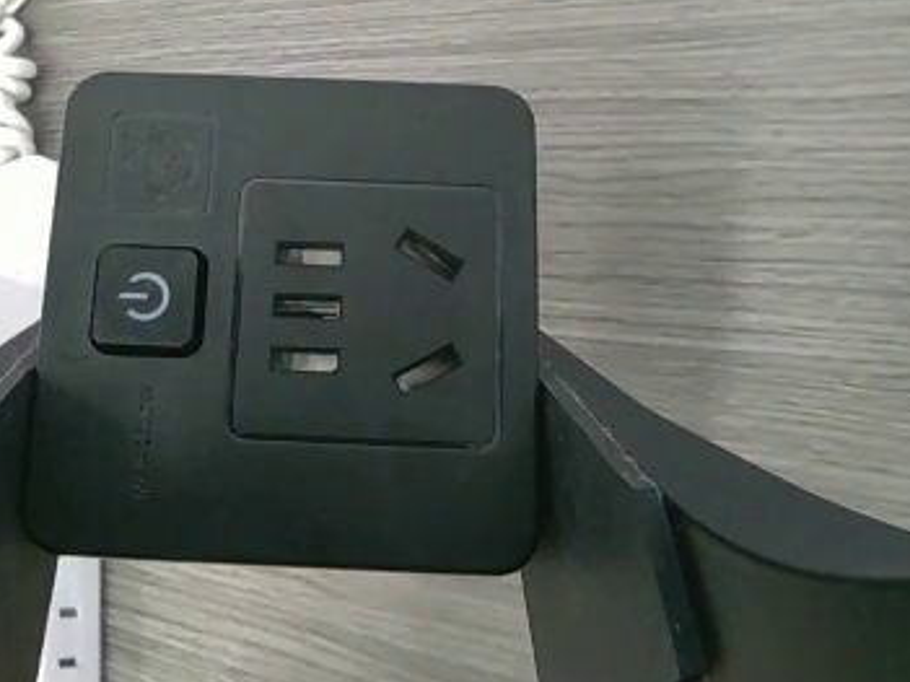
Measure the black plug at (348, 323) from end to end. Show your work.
True size ≈ 5.7 cm
Endpoints: (46, 311), (536, 332)
Apparent size = √((536 − 46)² + (332 − 311)²) = 490 px
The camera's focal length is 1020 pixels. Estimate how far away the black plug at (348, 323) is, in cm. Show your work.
Depth = focal length × true size ÷ apparent size = 1020 × 5.7 ÷ 490 = 11.9 cm
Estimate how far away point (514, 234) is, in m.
0.120
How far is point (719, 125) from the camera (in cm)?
24.3
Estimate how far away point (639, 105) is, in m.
0.255
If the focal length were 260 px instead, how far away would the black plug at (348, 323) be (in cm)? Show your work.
Depth = focal length × true size ÷ apparent size = 260 × 5.7 ÷ 490 = 3.0 cm
